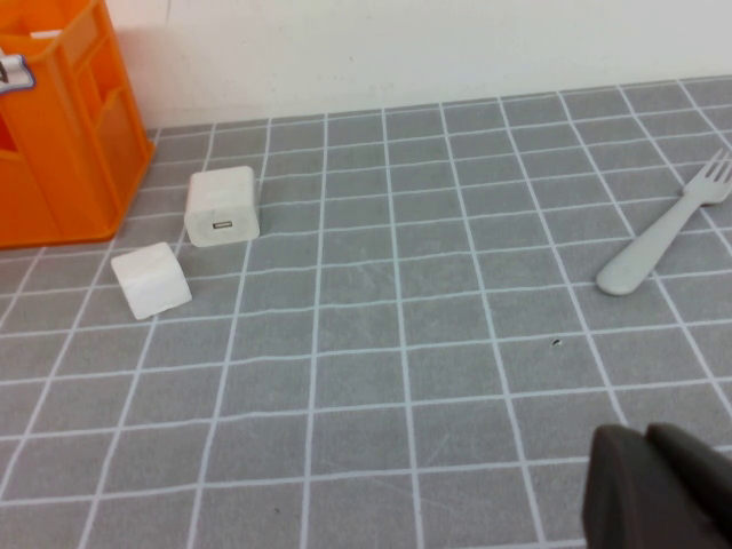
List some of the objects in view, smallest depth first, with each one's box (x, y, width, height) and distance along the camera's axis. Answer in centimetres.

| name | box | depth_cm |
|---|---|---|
| white cube | [111, 242, 81, 78] | 42.1 |
| orange plastic bin | [0, 0, 154, 248] | 45.5 |
| white cube | [184, 167, 76, 80] | 47.3 |
| gray fork | [596, 150, 136, 146] | 48.8 |

